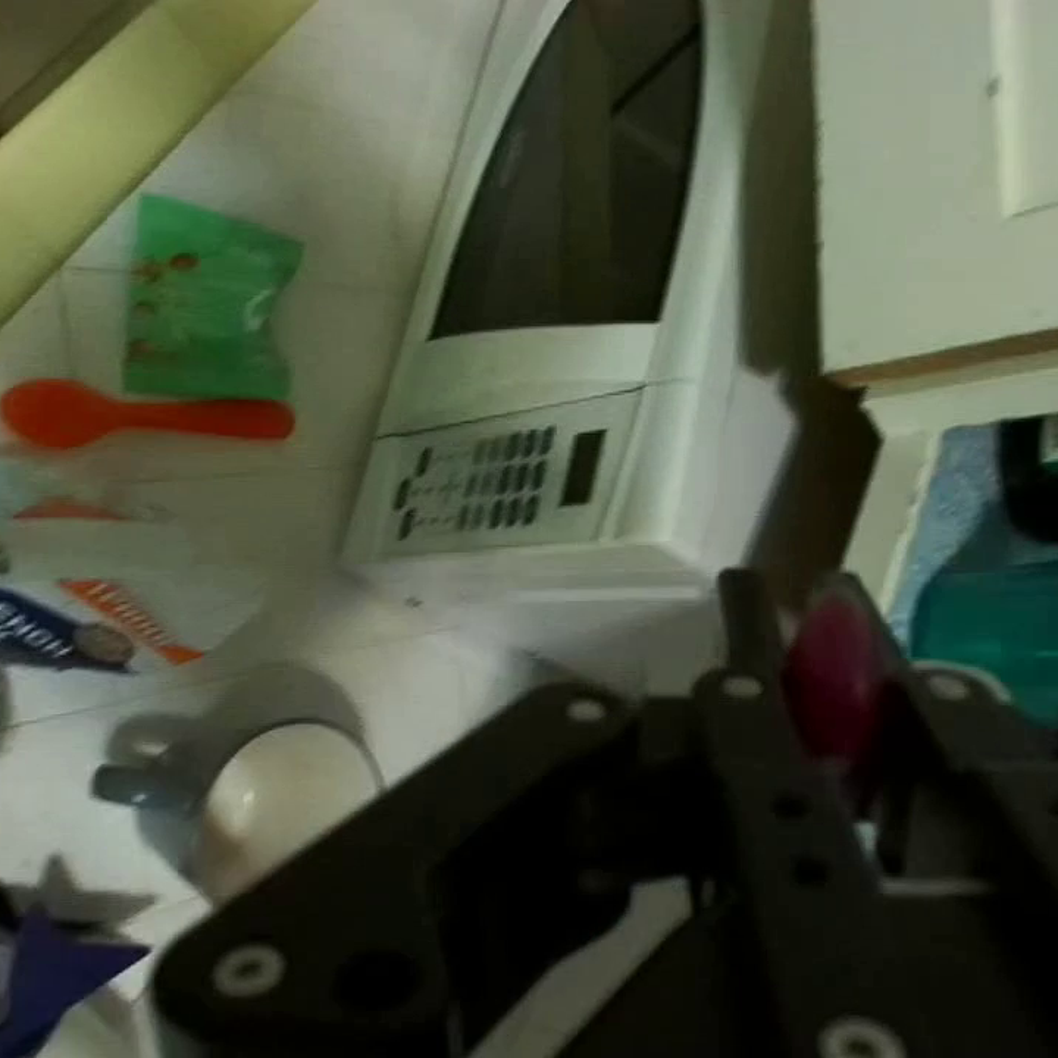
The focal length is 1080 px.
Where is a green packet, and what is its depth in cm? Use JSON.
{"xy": [210, 296], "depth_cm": 56.5}
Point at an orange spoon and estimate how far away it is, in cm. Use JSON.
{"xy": [144, 416], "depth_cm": 55.0}
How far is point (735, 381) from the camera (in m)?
0.493
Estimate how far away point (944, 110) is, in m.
0.383
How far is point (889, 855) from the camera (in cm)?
13.1
